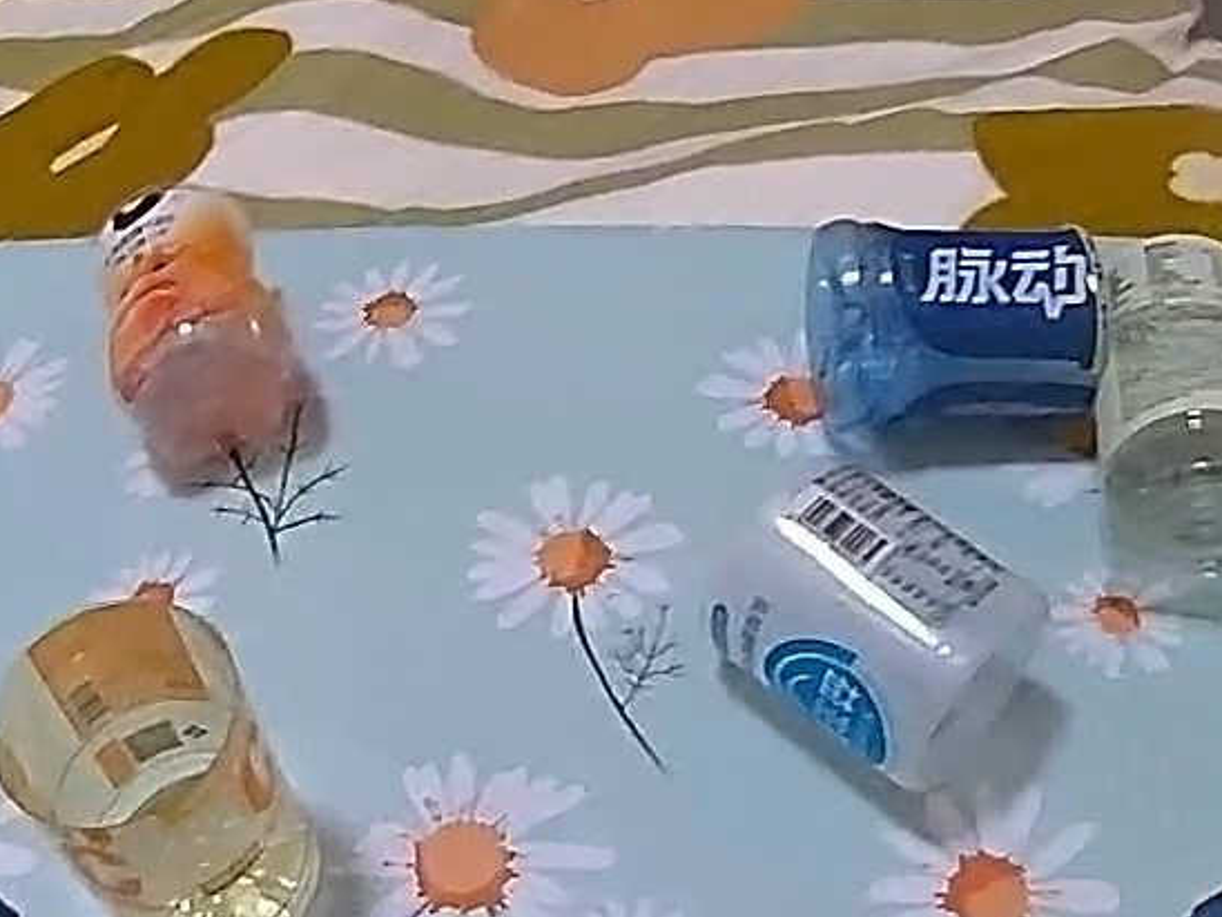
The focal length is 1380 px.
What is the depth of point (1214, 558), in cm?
37.5
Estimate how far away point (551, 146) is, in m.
0.861
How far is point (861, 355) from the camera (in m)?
0.406
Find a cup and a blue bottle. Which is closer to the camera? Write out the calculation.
Cup: at (132, 746), depth ≈ 28.5 cm
Blue bottle: at (924, 324), depth ≈ 39.4 cm
Comparison: 28.5 < 39.4
Closer to the camera: cup
